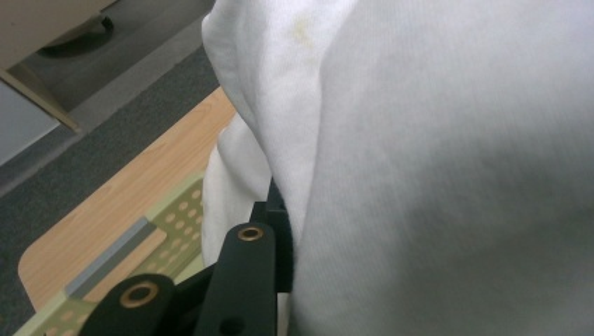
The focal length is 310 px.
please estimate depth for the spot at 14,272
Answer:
1.02 m
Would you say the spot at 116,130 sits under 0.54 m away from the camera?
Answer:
no
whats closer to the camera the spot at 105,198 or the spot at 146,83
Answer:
the spot at 105,198
